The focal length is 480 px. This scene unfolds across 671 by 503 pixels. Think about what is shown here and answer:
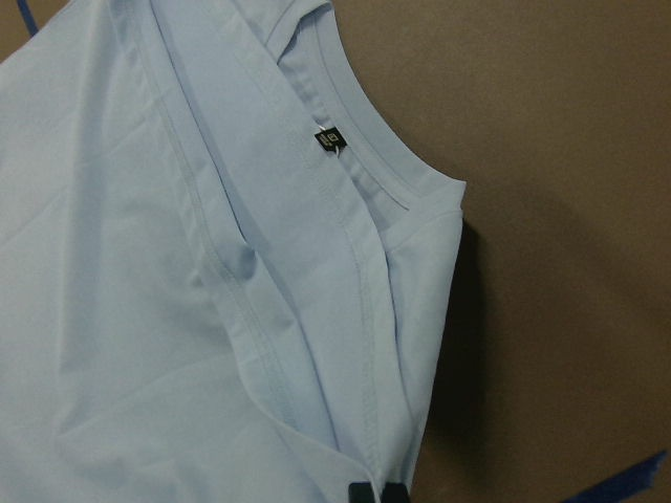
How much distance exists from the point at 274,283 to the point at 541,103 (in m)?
0.175

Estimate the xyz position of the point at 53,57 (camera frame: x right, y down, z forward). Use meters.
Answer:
(-0.248, -0.169, 0.424)

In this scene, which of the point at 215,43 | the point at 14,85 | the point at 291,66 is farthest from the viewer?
the point at 14,85

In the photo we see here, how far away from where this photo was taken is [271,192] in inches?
11.79

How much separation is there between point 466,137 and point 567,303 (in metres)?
0.103

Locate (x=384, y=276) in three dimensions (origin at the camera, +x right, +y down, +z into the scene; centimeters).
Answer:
(2.3, 1.3, 23.8)

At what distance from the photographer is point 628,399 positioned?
221 millimetres

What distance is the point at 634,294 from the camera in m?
0.227

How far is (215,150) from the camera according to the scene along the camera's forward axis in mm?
326

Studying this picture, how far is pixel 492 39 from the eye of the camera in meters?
0.273

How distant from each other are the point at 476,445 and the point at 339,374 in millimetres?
78

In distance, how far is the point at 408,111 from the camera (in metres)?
0.285

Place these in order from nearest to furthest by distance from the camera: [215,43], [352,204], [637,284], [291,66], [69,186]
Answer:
[637,284] < [352,204] < [291,66] < [215,43] < [69,186]

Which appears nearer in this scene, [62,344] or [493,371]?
[493,371]

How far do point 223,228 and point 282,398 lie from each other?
11.3 cm

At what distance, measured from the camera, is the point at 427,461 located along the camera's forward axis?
25.0cm

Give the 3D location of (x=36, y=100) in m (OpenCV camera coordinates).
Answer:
(-0.264, -0.132, 0.424)

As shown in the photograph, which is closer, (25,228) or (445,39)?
(445,39)

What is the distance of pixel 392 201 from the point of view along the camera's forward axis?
0.882ft

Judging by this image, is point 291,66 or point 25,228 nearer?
point 291,66

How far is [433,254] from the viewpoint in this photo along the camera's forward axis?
219mm

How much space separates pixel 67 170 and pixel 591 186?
0.378 m

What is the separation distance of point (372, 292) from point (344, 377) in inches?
1.69
